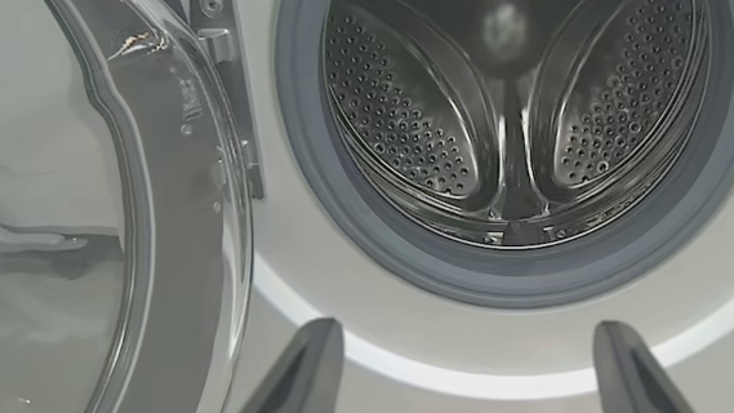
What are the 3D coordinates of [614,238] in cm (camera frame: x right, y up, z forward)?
(18.2, -2.4, 44.7)

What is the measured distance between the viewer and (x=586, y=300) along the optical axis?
465 mm

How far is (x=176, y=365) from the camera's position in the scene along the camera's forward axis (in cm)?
35.9

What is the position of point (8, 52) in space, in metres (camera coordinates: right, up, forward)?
(-0.125, 0.054, 0.249)

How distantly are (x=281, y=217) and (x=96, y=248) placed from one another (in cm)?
17.8

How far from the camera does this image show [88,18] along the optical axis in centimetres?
27.3

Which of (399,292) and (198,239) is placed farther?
(399,292)

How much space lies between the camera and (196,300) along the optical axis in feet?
1.21

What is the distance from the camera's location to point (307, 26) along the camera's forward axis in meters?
0.42

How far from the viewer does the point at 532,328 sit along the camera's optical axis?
0.48 metres

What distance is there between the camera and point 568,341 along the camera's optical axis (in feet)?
1.57

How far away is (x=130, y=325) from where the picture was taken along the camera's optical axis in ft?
1.08

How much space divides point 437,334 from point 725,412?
0.24 meters

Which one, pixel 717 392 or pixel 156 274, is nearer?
pixel 156 274

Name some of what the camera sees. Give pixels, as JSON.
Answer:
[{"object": "steel drum", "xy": [514, 61]}]

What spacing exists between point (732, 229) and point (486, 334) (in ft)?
0.65

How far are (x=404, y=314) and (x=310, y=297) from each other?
0.237 feet
